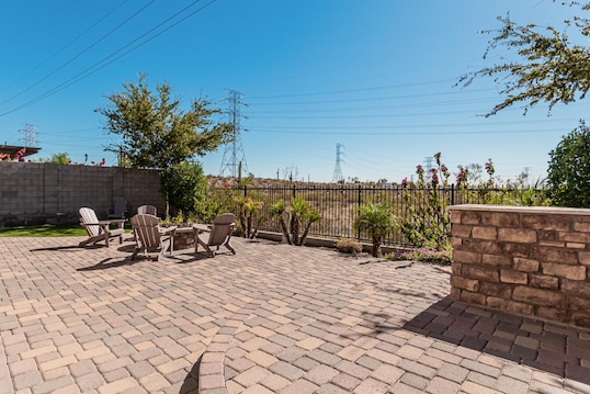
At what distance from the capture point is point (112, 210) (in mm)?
13253

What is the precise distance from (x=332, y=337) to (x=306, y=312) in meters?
0.70

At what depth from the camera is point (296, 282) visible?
496 centimetres

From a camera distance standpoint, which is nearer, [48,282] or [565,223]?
[565,223]

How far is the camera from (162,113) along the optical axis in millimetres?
15379

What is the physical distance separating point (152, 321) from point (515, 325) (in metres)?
3.85

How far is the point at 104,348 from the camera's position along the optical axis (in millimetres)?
2820

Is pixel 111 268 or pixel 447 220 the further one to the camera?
pixel 447 220

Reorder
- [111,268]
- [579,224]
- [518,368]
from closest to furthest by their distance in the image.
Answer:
1. [518,368]
2. [579,224]
3. [111,268]

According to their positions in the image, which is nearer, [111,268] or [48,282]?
[48,282]

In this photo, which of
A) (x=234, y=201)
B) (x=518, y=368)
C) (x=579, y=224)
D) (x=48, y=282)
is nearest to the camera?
(x=518, y=368)

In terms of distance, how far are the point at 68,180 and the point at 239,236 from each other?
24.9 ft

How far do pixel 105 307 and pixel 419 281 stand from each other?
4.47 metres

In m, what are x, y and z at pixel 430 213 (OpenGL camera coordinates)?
(3.19, -0.38, -7.58)

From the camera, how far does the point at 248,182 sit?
13.9m

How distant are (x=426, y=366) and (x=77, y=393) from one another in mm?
2571

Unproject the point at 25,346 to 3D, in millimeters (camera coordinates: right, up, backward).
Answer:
(-2491, -1377, -2824)

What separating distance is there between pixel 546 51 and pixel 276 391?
8.93 metres

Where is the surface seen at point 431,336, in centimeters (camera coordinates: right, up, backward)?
(129, -132, -307)

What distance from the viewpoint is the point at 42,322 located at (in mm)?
3352

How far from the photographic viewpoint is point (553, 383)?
7.59 feet

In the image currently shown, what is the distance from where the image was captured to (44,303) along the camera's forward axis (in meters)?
3.90

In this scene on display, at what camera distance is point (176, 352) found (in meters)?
2.79
